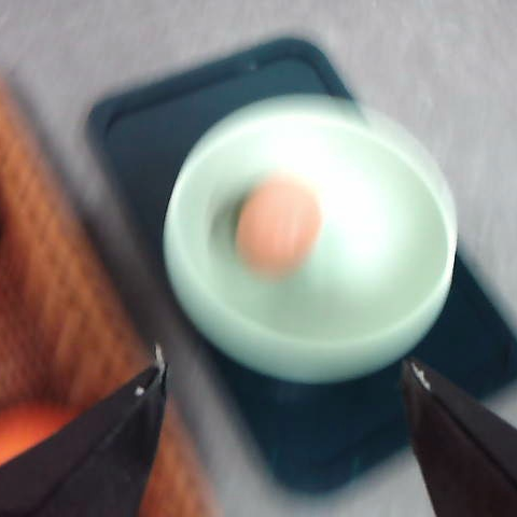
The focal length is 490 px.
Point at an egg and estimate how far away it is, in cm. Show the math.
Pixel: (277, 226)
Edges: (255, 270), (300, 181)
Span in the image = √((300 - 255)² + (270 - 181)²) = 100 px
True span ≈ 5.4 cm
Distance = focal length · true span / span in the image = 490 · 5.4 / 100 = 26.5 cm
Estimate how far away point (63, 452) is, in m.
0.084
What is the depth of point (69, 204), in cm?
28.1
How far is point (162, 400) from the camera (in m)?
0.118
